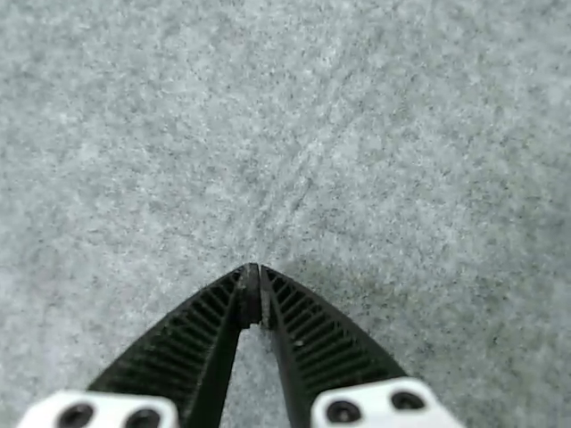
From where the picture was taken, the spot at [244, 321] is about 116 millimetres away.
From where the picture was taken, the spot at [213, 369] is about 90 millimetres away.
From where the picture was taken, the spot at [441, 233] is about 130 millimetres away.
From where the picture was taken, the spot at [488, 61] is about 134 millimetres away.
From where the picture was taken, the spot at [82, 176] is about 141 millimetres away.
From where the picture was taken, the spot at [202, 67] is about 142 millimetres away.
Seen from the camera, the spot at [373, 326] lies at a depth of 129 millimetres.
